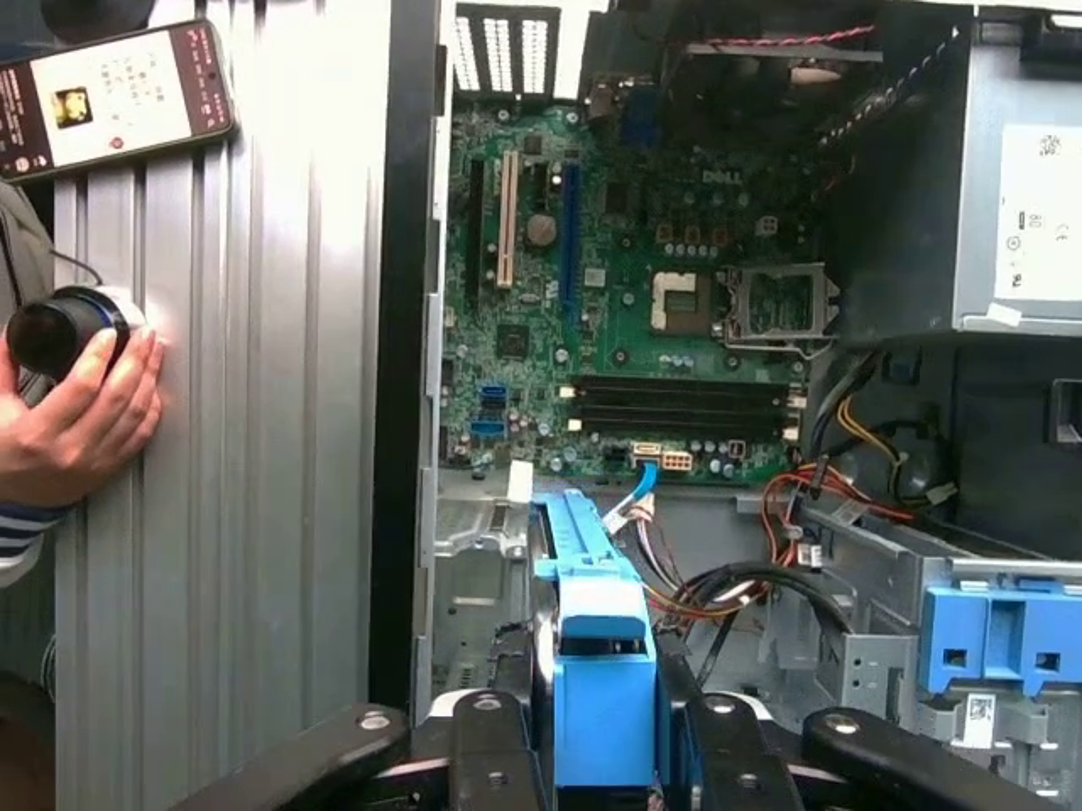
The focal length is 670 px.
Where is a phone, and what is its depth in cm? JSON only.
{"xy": [112, 93], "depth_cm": 43.6}
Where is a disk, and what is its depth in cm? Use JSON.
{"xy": [599, 644], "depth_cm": 13.8}
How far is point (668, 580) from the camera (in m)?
0.424
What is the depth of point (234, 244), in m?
0.452
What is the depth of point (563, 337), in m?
0.439
